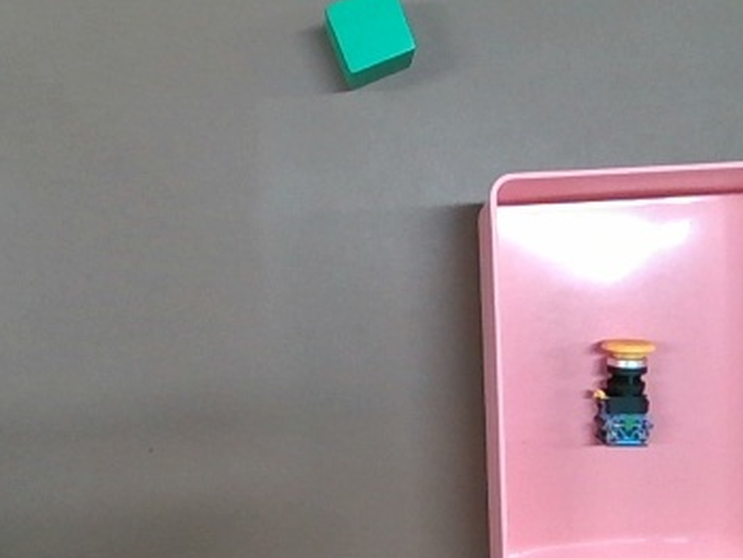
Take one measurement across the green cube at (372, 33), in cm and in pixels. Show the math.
Actual size ≈ 5.2 cm
Edge pixels: (335, 48), (406, 20)
Size in the image = √((406 - 335)² + (48 - 20)²) = 76 px
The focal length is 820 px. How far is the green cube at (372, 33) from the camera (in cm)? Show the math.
Depth = focal length × actual size / size in the image = 820 × 5.2 / 76 = 56.1 cm
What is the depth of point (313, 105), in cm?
61.1
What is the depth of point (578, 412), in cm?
64.4
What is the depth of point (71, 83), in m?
0.608
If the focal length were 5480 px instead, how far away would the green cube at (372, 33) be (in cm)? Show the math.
Depth = focal length × actual size / size in the image = 5480 × 5.2 / 76 = 374.9 cm
